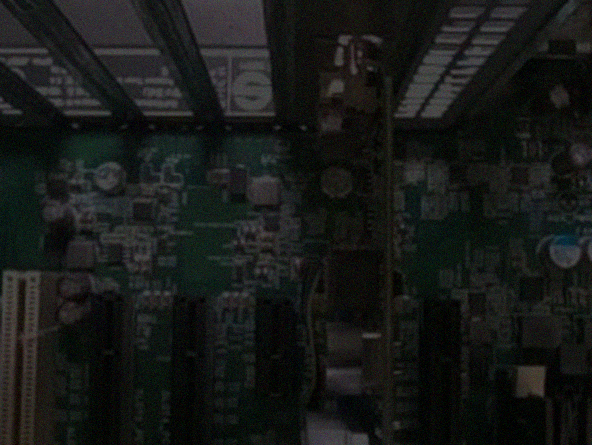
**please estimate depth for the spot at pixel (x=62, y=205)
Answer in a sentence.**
Along the camera's viewing axis, the spot at pixel (x=62, y=205) is 211 mm out.

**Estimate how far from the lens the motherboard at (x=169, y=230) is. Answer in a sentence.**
Relative to the camera, the motherboard at (x=169, y=230) sits at a depth of 213 mm.

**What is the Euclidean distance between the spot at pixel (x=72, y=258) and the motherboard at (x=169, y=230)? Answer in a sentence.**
A string stretched from the spot at pixel (x=72, y=258) to the motherboard at (x=169, y=230) would measure 26 mm.

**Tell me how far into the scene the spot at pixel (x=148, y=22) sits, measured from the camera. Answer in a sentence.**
Looking through the camera, the spot at pixel (x=148, y=22) is about 138 mm away.

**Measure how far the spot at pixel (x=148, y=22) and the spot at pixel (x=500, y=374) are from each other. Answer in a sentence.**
A straight line from the spot at pixel (x=148, y=22) to the spot at pixel (x=500, y=374) would be 126 mm long.

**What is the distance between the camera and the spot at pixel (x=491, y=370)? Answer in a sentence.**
The image puts the spot at pixel (x=491, y=370) at a depth of 209 mm.

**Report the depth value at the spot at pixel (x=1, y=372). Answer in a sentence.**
Looking through the camera, the spot at pixel (x=1, y=372) is about 197 mm away.

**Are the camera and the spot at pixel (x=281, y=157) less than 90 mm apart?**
Nope

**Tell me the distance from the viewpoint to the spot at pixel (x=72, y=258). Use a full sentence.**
The camera's distance to the spot at pixel (x=72, y=258) comes out to 211 mm.

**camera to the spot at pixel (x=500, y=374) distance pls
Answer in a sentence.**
In camera coordinates, the spot at pixel (x=500, y=374) has a depth of 209 mm.

